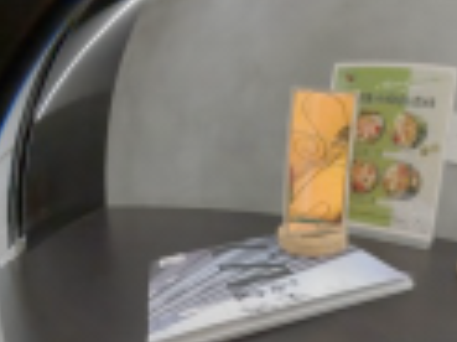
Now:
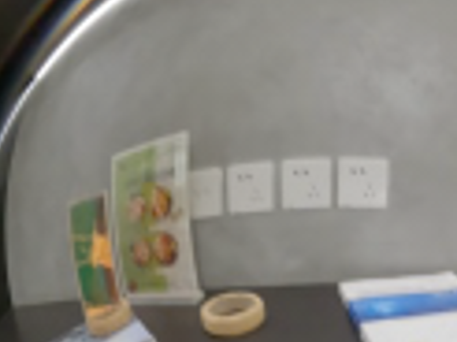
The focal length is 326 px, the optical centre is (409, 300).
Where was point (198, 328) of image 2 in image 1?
[454, 277]
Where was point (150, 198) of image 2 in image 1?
[392, 122]
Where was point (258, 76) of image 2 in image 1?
out of view
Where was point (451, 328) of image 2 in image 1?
out of view
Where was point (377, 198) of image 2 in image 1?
out of view
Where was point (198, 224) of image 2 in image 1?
[440, 167]
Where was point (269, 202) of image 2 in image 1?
out of view
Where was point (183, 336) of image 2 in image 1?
[438, 282]
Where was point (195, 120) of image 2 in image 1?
[452, 60]
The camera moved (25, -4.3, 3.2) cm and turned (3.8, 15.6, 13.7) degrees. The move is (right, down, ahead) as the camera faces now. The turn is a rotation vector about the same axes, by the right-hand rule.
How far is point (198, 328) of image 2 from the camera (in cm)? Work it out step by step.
In image 1: (454, 277)
Lens distortion: too large to triangulate
Depth by eye ≈ 41.4 cm
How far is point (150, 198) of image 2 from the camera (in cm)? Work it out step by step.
In image 1: (392, 122)
Lens distortion: too large to triangulate
Depth by eye ≈ 41.7 cm
